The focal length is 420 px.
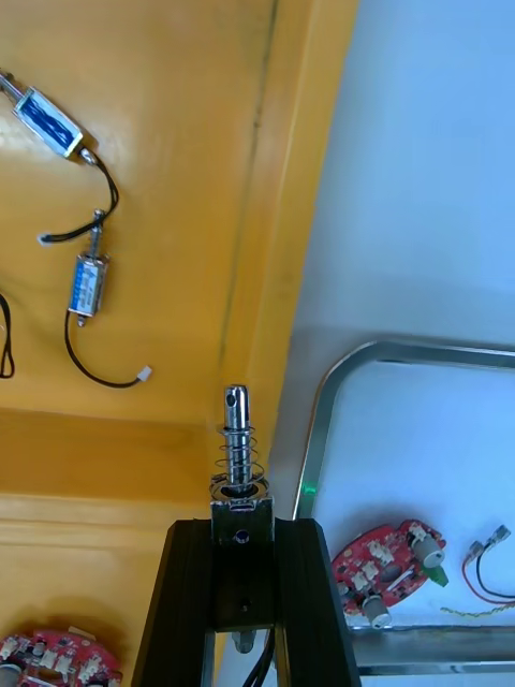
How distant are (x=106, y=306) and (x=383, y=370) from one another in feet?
0.547

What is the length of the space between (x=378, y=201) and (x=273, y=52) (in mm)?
92

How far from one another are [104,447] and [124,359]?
0.162 feet

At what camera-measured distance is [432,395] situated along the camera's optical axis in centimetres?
26.9

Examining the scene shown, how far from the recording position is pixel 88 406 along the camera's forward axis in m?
0.247

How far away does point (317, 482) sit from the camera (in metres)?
0.252

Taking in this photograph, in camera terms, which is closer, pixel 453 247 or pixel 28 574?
pixel 453 247

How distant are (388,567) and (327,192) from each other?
0.260 m

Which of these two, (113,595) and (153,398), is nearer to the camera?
(153,398)

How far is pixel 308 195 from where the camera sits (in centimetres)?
16.1

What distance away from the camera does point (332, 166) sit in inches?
8.80

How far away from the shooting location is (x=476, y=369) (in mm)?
267

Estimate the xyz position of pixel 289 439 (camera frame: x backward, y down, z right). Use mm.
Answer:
(-270, 68, 27)

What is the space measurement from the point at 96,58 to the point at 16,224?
8.9 centimetres

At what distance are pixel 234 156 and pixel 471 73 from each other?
131mm

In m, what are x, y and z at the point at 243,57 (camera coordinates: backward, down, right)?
(-0.202, -0.133, -0.002)

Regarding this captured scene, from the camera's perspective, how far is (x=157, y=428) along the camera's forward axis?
0.252 meters

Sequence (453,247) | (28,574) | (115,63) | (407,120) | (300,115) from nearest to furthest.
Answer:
(300,115) < (115,63) < (407,120) < (453,247) < (28,574)

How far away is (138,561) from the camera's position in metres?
0.286

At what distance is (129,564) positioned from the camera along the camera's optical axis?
0.286m

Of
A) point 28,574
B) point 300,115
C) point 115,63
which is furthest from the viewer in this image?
point 28,574

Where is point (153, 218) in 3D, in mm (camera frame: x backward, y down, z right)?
(-219, -60, -49)

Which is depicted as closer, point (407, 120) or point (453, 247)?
point (407, 120)
